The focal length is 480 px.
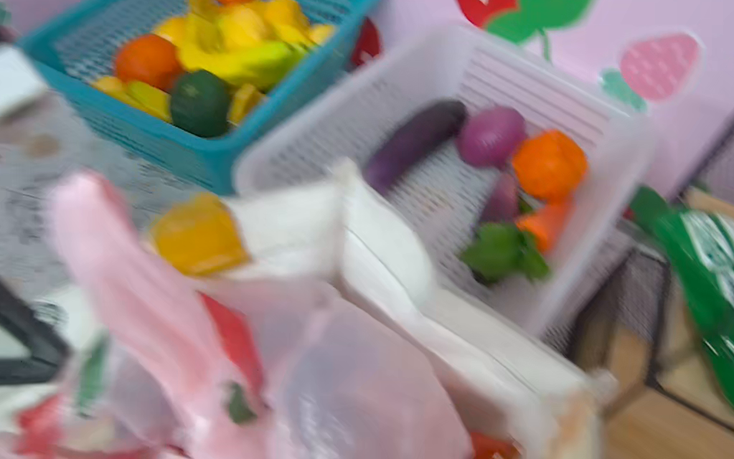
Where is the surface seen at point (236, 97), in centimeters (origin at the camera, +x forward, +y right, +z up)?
(49.8, -13.7, 12.9)

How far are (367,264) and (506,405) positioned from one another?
0.087m

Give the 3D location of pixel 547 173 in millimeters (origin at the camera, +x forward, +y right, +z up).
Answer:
(498, 181, 53)

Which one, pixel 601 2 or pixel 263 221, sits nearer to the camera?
pixel 263 221

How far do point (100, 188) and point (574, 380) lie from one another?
0.187 m

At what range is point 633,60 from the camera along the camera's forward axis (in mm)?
489

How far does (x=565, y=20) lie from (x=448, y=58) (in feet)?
0.422

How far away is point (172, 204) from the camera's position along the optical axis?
0.497 m

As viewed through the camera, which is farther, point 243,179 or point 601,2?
point 601,2

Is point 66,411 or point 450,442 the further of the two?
point 450,442

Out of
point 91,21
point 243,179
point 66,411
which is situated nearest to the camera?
point 66,411

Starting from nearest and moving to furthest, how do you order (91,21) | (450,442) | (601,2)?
1. (450,442)
2. (601,2)
3. (91,21)

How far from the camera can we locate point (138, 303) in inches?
5.50

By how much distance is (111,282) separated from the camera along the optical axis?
0.431ft

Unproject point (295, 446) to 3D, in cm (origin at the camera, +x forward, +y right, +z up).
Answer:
(17.4, -2.7, -7.4)

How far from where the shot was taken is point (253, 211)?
222 millimetres

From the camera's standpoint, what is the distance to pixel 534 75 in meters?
0.536

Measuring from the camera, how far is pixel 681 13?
1.459 ft

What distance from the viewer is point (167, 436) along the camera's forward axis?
194 mm

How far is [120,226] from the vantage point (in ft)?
0.417

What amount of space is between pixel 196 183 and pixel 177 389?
36.1 centimetres

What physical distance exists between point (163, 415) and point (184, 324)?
2.32 inches

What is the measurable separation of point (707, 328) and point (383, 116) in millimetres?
357
